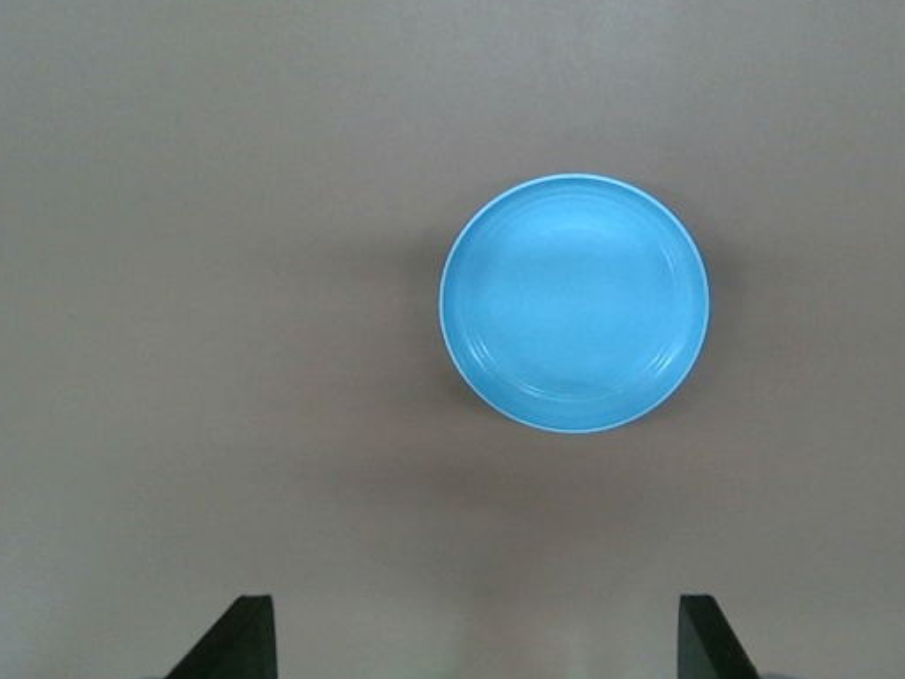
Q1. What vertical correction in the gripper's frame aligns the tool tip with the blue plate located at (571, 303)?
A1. 6.7 centimetres up.

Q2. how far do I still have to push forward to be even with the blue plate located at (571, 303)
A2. 36.5 centimetres.

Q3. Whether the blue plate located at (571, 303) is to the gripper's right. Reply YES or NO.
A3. YES.

